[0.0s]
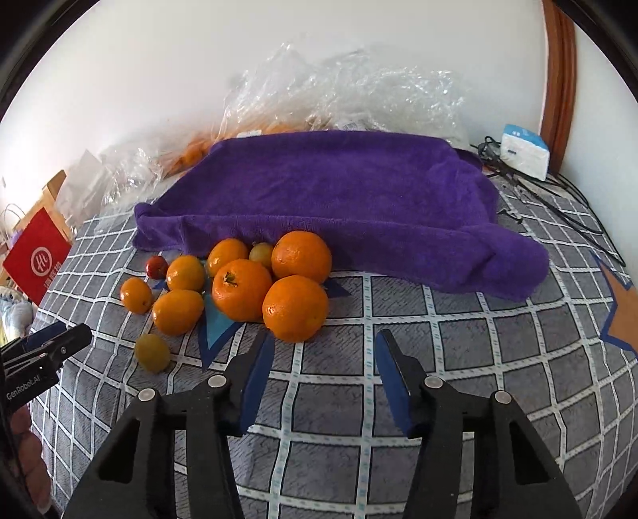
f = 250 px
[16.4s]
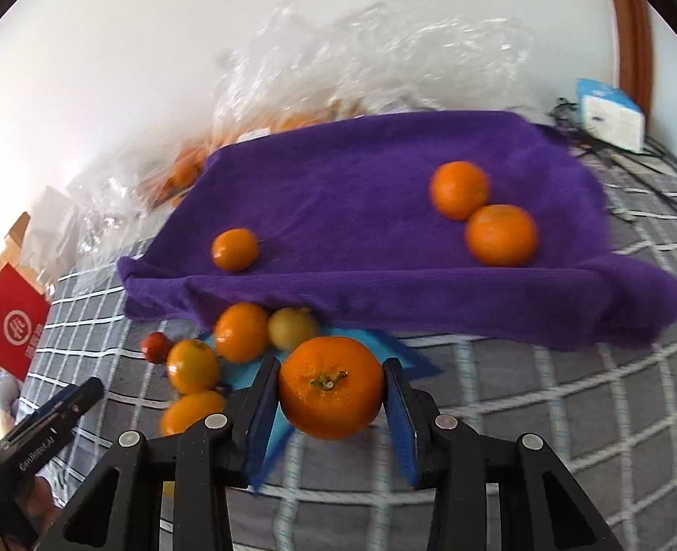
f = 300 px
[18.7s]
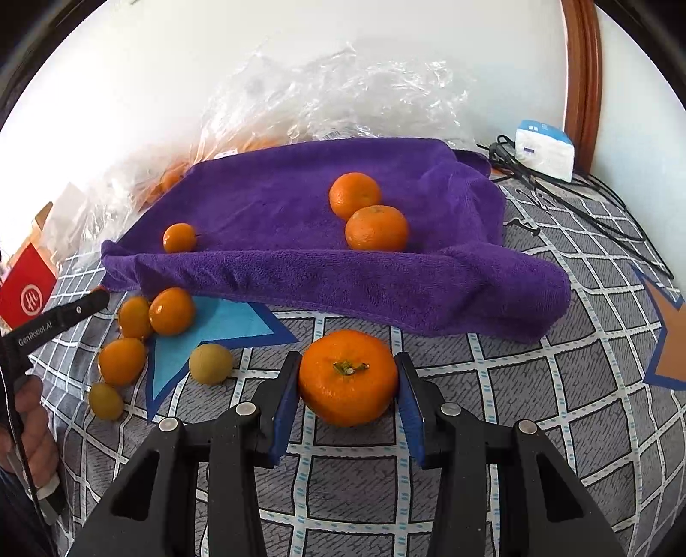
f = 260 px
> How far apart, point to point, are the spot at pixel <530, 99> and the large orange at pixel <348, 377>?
55.1 cm
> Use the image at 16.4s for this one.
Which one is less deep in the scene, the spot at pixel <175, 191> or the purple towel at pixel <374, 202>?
the purple towel at pixel <374, 202>
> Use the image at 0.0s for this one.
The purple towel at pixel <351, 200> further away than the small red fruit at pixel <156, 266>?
yes
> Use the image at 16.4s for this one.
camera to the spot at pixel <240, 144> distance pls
30.9 cm
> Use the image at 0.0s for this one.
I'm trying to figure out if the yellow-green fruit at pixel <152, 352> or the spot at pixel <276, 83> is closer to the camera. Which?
the yellow-green fruit at pixel <152, 352>
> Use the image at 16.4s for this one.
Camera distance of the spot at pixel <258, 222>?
24.9 cm
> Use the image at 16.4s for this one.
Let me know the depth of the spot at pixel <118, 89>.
34.5 cm
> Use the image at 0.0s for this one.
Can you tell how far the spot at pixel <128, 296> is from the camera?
16.0 cm
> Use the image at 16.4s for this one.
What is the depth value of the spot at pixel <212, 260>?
22.9 cm
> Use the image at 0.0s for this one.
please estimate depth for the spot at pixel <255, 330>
15.6 cm
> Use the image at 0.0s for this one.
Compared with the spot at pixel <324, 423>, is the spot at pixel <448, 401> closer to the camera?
yes
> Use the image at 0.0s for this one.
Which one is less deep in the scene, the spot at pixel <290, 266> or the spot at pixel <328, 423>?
the spot at pixel <328, 423>
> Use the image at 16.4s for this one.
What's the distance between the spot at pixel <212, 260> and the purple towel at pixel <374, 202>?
13.8 cm
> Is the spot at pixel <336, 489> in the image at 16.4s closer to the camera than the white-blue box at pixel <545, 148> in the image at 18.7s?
yes
